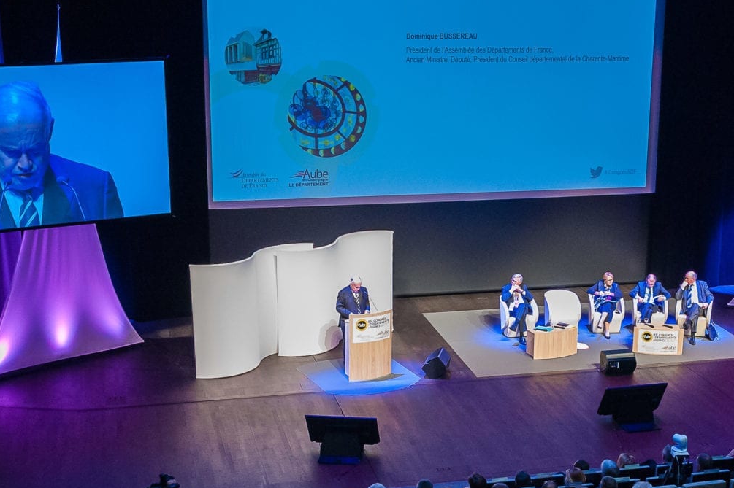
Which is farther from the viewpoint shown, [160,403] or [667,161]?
[667,161]

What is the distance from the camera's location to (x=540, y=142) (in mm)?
15950

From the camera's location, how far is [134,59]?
13067 millimetres

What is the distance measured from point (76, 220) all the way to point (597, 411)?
584cm

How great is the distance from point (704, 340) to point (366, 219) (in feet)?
15.5

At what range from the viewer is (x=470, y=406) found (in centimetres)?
1223

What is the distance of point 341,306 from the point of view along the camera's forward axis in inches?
528

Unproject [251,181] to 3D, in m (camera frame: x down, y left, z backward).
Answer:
(-0.76, 1.43, -15.12)

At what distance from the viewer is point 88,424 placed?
11.9 meters

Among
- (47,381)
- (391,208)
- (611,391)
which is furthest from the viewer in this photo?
(391,208)

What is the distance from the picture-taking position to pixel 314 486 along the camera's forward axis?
10316 millimetres

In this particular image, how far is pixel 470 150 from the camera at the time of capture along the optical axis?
51.6 feet

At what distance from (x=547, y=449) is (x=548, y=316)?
3.48m

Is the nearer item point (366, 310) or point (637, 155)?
point (366, 310)

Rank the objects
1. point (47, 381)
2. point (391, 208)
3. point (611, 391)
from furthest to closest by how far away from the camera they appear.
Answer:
point (391, 208) → point (47, 381) → point (611, 391)

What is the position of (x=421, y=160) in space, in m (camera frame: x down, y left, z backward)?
(-1.09, -0.71, -15.60)

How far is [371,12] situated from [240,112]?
2.04 m

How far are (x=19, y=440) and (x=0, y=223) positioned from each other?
7.44 feet

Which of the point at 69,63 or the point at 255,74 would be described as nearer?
the point at 69,63

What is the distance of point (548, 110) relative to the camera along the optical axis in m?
15.9

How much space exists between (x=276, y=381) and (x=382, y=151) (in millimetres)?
3745

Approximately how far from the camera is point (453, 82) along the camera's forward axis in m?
15.5

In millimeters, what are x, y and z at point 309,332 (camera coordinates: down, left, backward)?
(1039, 670, -14042)
